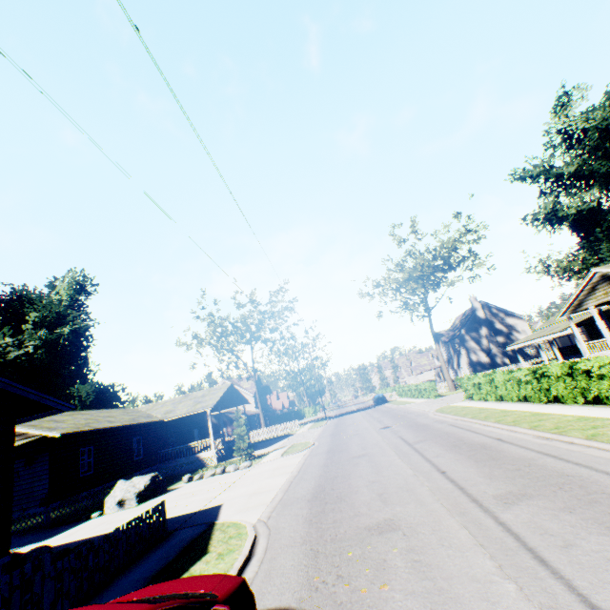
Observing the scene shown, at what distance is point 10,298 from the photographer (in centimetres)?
3784

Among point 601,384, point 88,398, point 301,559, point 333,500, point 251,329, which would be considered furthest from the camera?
point 88,398

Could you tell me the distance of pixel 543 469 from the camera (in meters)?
7.32

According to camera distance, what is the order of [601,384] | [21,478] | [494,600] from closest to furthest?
[494,600], [601,384], [21,478]

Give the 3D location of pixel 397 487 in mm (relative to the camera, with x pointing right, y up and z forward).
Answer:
(2607, -5119, 8555)

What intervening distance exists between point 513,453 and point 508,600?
6.57 meters

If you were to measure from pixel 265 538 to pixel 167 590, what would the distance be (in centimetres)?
446

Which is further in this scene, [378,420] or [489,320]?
[489,320]

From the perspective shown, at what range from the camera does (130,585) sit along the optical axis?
6.52 meters

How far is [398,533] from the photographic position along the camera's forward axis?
6012mm

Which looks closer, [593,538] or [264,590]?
[593,538]

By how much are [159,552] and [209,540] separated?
4.55 ft

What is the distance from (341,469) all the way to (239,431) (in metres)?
12.0

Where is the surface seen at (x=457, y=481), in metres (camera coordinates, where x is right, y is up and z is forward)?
(3.95, -4.57, 7.88)

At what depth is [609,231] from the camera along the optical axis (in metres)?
49.5

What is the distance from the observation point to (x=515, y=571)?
4156 mm

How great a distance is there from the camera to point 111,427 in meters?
20.0

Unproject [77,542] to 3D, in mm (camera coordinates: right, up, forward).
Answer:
(-8577, -8972, 11508)

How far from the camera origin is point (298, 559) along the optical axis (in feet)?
19.7

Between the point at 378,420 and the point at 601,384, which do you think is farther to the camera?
the point at 378,420

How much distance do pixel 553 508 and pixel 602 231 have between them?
60.2 m

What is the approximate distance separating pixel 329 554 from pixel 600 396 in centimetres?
1199

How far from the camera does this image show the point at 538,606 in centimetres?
350
